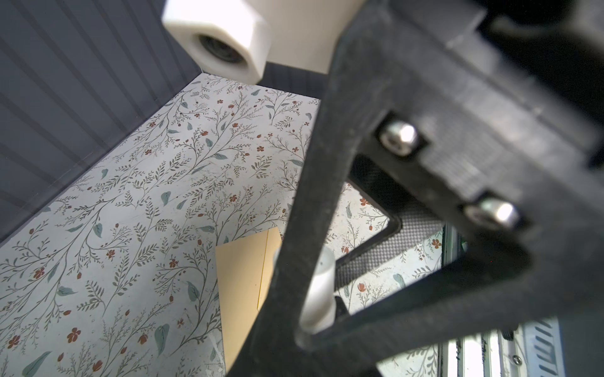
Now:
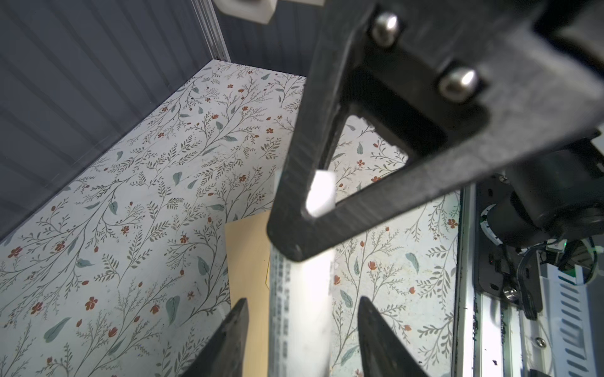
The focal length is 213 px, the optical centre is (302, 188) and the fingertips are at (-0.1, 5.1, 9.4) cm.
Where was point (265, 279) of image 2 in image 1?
[256, 304]
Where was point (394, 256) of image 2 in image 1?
[382, 277]
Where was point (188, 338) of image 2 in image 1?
[178, 369]
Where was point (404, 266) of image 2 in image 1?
[392, 287]
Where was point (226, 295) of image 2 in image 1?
[217, 321]
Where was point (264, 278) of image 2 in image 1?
[256, 303]
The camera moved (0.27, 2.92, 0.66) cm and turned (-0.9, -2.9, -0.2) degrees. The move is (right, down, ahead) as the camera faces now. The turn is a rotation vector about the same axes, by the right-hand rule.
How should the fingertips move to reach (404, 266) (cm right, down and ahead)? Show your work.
Same point in image 1: (392, 287)
Lens distortion: small, but non-square pixels can throw off triangulation
Depth ~ 30.4 cm
Right of the camera ~ 14.7 cm
Down from the camera ~ 10.4 cm
Offset = (right, down, depth) - fingertips = (14.7, 10.4, 30.4) - (-0.1, 5.1, 9.4) = (14.8, 5.3, 21.0) cm
Would the fingertips close on that exact spot? no
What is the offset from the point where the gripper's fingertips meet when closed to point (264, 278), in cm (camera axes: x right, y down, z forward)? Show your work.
Same point in image 1: (256, 303)
Lens distortion: small, but non-square pixels can throw off triangulation
Depth ~ 30.4 cm
Right of the camera ~ -5.4 cm
Down from the camera ~ 12.0 cm
Offset = (right, down, depth) - fingertips = (-5.4, 12.0, 30.4) - (-0.1, 5.1, 9.4) = (-5.3, 6.9, 21.0) cm
Would the fingertips close on that exact spot? no
